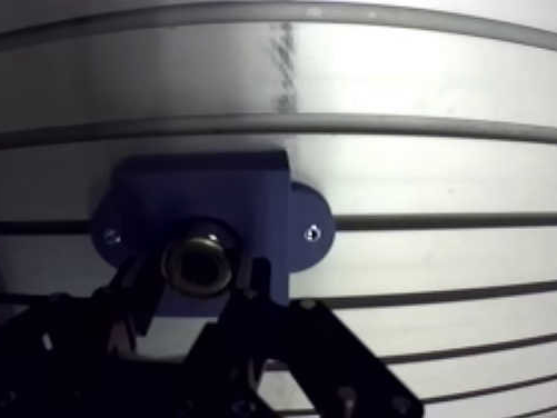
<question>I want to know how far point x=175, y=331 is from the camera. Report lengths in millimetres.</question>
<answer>Point x=175, y=331 sits about 236 millimetres away.</answer>
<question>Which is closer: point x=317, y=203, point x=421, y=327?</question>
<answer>I'd say point x=317, y=203.</answer>
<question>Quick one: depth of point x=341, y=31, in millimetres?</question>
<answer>168 millimetres, roughly.</answer>
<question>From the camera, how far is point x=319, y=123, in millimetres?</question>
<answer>It's roughly 190 millimetres from the lens.</answer>
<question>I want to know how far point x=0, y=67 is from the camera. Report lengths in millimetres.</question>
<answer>Approximately 165 millimetres.</answer>
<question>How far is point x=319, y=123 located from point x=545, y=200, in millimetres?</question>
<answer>They're about 137 millimetres apart.</answer>
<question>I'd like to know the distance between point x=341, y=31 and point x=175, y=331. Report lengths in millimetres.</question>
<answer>Around 183 millimetres.</answer>
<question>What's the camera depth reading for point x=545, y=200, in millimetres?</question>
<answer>207 millimetres or so.</answer>
